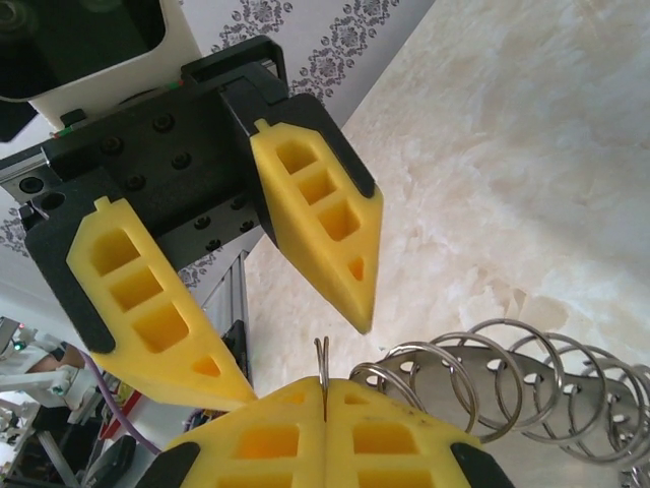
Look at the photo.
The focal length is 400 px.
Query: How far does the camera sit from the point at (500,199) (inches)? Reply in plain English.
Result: 12.0 inches.
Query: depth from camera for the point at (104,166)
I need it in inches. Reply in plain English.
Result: Estimated at 4.6 inches.
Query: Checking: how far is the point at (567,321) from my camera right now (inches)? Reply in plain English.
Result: About 8.6 inches.
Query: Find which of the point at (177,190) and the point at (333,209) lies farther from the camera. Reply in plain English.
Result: That would be the point at (177,190).
